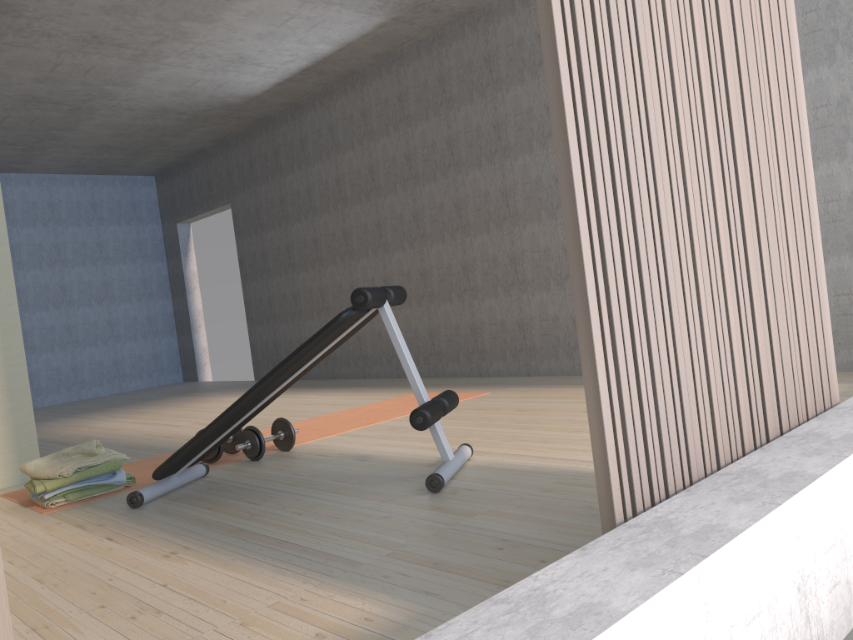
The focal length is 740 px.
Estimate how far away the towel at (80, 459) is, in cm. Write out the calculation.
Endpoints: (20, 468), (128, 457)
Actual size ≈ 49.6 cm
Size in pixels = √((128 - 20)² + (468 - 457)²) = 109 px
Distance = focal length · actual size / size in pixels = 740 · 49.6 / 109 = 336.7 cm
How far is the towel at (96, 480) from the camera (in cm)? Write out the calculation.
Endpoints: (31, 497), (125, 472)
Actual size ≈ 43.9 cm
Size in pixels = √((125 - 31)² + (497 - 472)²) = 97 px
Distance = focal length · actual size / size in pixels = 740 · 43.9 / 97 = 334.9 cm
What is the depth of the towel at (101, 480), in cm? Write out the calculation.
Endpoints: (31, 498), (124, 471)
Actual size ≈ 44.2 cm
Size in pixels = √((124 - 31)² + (498 - 471)²) = 97 px
Distance = focal length · actual size / size in pixels = 740 · 44.2 / 97 = 337.2 cm
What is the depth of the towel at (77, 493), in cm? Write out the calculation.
Endpoints: (35, 503), (135, 480)
Actual size ≈ 46.4 cm
Size in pixels = √((135 - 35)² + (503 - 480)²) = 103 px
Distance = focal length · actual size / size in pixels = 740 · 46.4 / 103 = 333.4 cm
